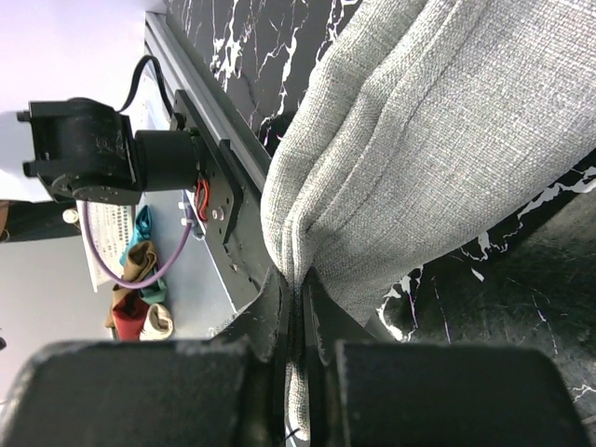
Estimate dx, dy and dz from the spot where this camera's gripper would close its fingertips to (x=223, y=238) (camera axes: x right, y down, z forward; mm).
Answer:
(-76, -8, 213)

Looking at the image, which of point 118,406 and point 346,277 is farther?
point 346,277

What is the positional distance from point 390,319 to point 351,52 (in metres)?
0.135

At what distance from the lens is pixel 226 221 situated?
0.345 m

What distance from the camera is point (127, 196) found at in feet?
1.121

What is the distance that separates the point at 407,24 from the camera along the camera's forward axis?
112 millimetres

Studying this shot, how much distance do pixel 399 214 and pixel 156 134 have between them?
30.8 centimetres

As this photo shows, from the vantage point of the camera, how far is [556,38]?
10.1 cm

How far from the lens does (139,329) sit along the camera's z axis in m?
0.630

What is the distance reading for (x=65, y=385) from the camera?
1.24 inches

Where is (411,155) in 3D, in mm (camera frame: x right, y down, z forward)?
(36, -24, 121)

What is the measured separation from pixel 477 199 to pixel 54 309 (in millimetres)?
1588

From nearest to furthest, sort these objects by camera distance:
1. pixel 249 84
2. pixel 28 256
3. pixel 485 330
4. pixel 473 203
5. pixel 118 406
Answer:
pixel 118 406, pixel 473 203, pixel 485 330, pixel 249 84, pixel 28 256

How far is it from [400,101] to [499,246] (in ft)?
0.230

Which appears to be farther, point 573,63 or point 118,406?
point 573,63

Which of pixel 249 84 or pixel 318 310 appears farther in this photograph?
pixel 249 84

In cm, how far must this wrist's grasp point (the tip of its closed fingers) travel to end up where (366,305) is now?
3.1

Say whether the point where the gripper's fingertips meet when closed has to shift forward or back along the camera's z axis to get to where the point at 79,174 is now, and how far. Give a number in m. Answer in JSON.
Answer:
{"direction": "forward", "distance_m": 0.148}

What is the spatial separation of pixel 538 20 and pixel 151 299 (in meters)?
0.636

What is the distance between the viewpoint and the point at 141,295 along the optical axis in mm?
619

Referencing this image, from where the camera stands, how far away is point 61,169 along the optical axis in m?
0.292

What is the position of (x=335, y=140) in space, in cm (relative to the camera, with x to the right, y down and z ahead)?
(1.1, -2.9, 12.1)

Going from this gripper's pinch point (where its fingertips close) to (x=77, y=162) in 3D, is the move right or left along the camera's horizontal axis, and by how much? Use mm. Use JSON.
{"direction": "left", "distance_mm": 182}

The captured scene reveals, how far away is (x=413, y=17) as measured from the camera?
0.364 ft

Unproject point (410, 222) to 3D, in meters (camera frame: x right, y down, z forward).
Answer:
(0.038, -0.002, 0.126)

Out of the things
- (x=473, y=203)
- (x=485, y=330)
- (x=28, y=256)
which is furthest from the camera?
(x=28, y=256)

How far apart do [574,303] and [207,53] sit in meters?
0.369
